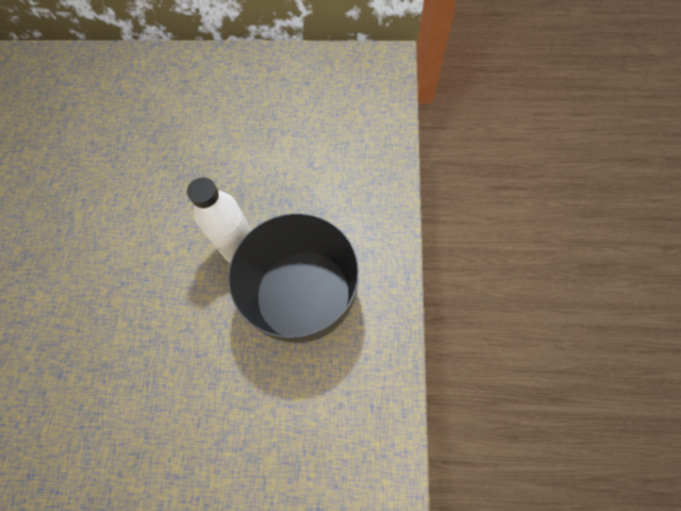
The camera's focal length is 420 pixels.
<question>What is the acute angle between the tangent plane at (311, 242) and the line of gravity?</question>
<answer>About 13 deg</answer>
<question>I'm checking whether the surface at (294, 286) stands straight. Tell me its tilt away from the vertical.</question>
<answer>About 90 deg</answer>
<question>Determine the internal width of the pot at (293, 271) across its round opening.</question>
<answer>About 14.3 centimetres</answer>
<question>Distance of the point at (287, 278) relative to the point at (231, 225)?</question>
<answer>About 11.8 centimetres</answer>
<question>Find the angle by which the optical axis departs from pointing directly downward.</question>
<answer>About 22 deg</answer>
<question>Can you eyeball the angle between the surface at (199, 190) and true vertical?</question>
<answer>About 90 deg</answer>
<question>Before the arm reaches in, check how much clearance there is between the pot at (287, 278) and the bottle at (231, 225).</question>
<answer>About 1.4 centimetres</answer>
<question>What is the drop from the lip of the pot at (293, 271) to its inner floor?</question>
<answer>About 8.9 centimetres</answer>
